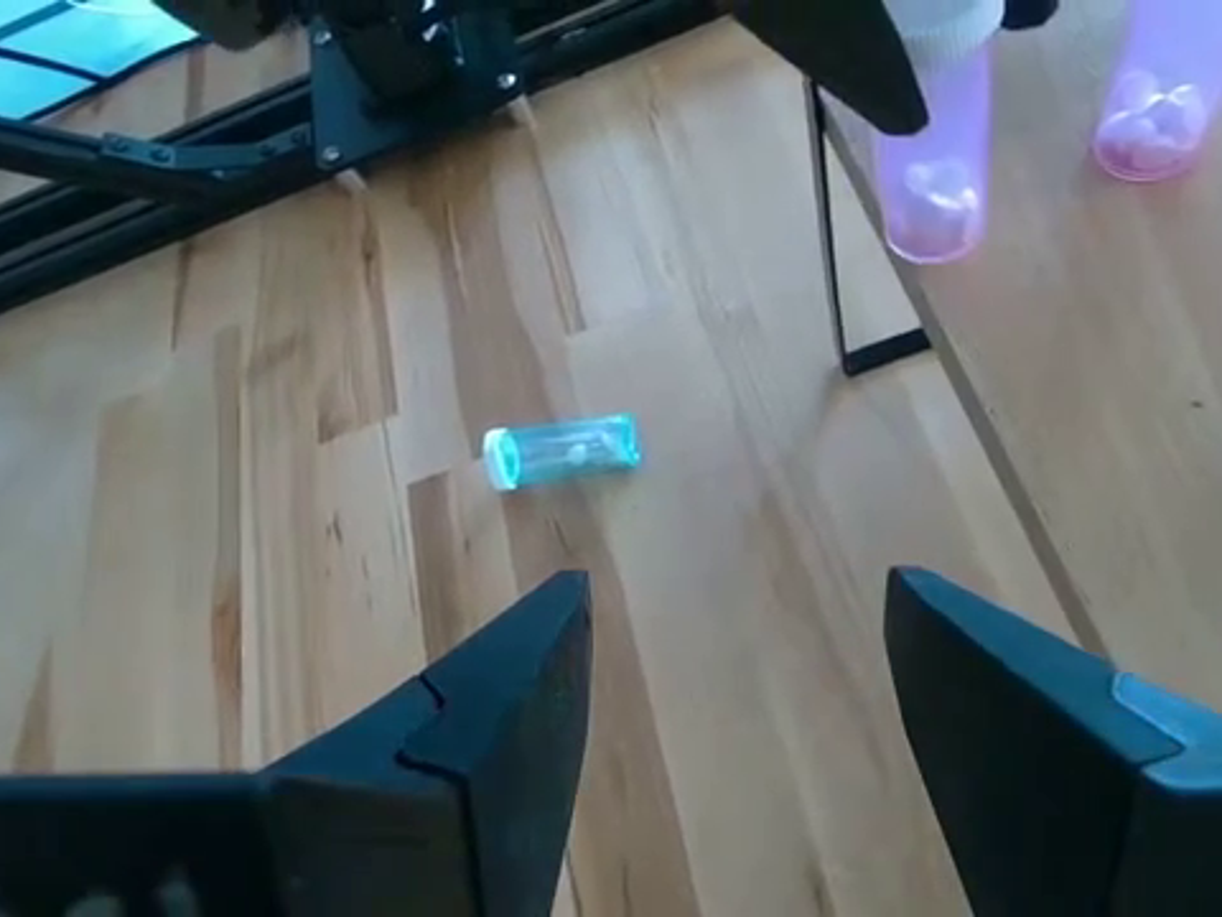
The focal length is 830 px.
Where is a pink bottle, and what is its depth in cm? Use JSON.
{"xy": [1192, 39], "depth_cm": 17.7}
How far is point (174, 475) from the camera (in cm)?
41.3
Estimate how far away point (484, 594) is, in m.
0.344
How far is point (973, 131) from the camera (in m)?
0.177
